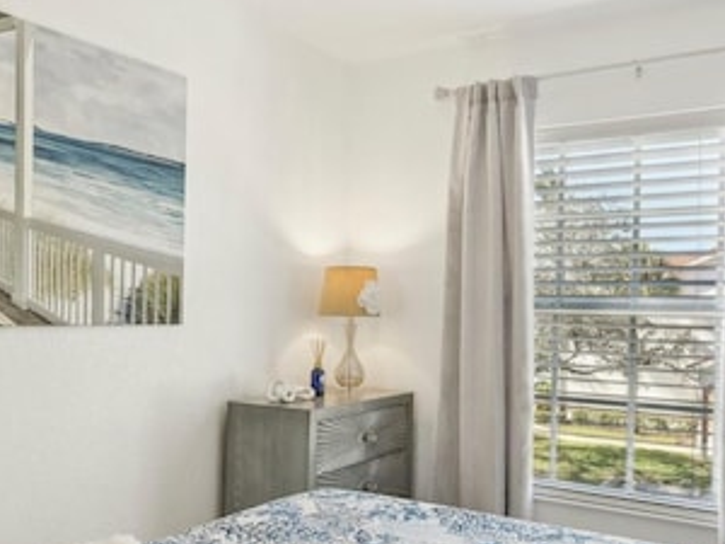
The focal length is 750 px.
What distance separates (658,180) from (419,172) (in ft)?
3.53

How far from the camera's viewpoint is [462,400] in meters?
3.19

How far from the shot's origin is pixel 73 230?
249 cm

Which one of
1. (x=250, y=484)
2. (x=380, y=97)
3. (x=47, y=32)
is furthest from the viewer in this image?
(x=380, y=97)

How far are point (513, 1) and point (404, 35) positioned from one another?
22.6 inches

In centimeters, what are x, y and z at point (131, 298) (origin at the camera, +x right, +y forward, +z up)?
(-82, 267, -10)

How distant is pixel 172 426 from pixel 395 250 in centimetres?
137

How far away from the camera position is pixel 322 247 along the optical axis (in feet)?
12.0

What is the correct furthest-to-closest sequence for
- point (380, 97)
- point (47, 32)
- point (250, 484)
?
point (380, 97) → point (250, 484) → point (47, 32)

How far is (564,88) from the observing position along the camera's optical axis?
324 centimetres

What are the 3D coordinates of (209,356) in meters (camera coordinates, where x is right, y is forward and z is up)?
(-0.62, 3.01, -0.35)

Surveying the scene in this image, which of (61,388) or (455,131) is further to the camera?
(455,131)

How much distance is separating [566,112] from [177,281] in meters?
1.77

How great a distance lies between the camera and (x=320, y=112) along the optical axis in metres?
3.67

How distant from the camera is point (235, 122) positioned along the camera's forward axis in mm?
3174

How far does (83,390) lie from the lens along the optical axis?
2515 mm

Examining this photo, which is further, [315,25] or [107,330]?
[315,25]

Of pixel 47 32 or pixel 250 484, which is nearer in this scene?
pixel 47 32

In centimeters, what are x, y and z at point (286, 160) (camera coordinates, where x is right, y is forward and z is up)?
(-35, 346, 50)

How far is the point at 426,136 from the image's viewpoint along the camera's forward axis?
356cm

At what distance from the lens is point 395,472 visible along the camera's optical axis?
3.33 m

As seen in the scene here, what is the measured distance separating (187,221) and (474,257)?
121cm

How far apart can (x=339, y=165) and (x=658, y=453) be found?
200cm
